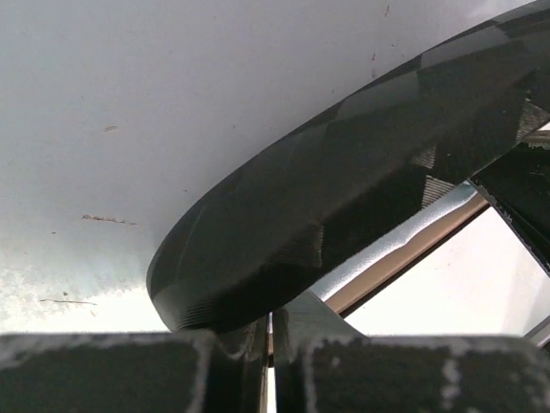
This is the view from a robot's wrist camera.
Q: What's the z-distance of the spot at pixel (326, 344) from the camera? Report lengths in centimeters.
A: roughly 3.3 centimeters
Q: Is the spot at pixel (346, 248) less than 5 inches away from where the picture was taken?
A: yep
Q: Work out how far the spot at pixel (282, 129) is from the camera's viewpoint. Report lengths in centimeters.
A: roughly 13.6 centimeters
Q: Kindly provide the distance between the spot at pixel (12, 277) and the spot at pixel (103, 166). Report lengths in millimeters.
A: roughly 39 millimeters
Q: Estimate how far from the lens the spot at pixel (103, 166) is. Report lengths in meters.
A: roughly 0.111 meters
